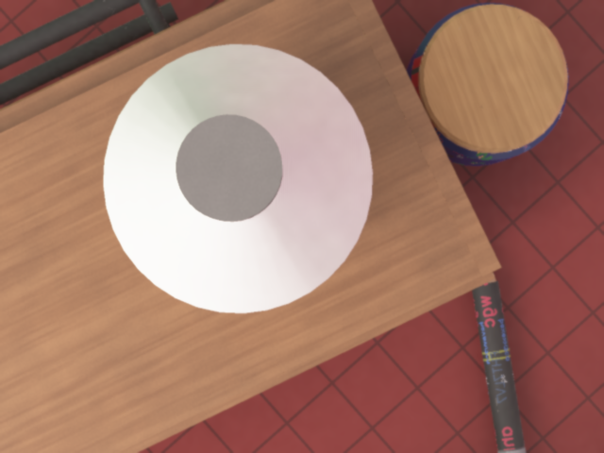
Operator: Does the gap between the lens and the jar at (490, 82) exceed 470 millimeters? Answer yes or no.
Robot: yes
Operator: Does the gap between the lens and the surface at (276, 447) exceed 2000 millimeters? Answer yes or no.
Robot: no
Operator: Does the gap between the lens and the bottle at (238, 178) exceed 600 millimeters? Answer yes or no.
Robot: no
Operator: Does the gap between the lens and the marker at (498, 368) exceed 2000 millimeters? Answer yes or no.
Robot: no
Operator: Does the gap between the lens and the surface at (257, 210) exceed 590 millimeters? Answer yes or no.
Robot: no
